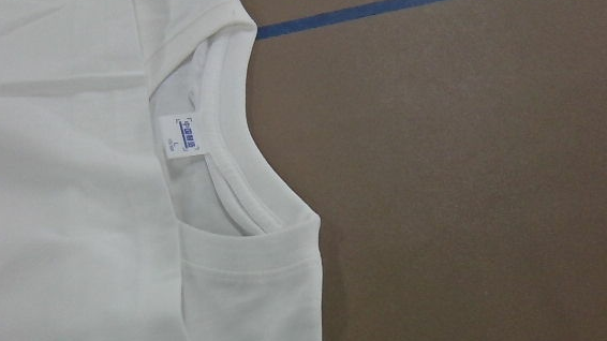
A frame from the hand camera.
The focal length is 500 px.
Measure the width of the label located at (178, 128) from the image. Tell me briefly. It measures about 0.024 m.
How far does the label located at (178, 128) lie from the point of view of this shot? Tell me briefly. 0.308 m.
